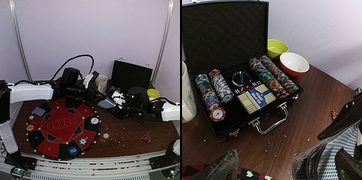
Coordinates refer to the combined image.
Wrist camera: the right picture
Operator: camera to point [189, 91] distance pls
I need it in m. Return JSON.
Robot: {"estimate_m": 0.239}
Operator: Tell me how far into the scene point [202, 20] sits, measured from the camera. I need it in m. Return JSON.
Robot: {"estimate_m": 0.279}
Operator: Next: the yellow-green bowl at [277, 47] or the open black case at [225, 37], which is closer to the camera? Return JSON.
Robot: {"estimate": "open black case"}
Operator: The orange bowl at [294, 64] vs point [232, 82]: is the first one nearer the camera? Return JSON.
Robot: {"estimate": false}
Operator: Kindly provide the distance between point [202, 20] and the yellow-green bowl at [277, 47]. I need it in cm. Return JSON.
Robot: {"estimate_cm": 35.1}
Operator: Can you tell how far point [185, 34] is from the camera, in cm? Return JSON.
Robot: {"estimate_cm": 26.5}
